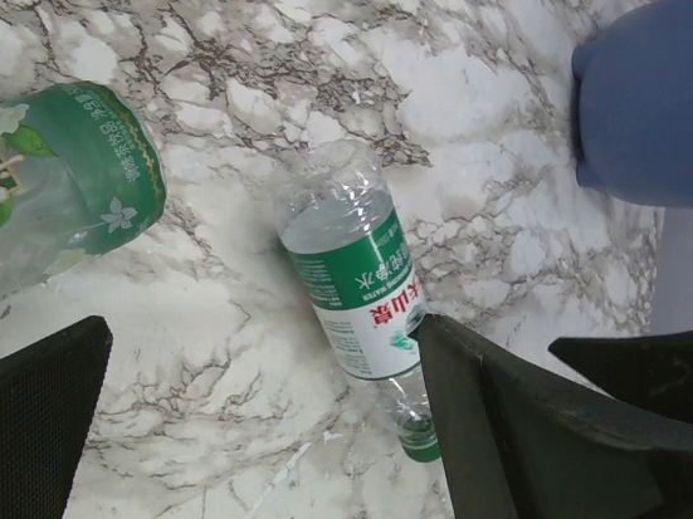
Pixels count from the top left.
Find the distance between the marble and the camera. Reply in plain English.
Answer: Maybe 12.1 inches.
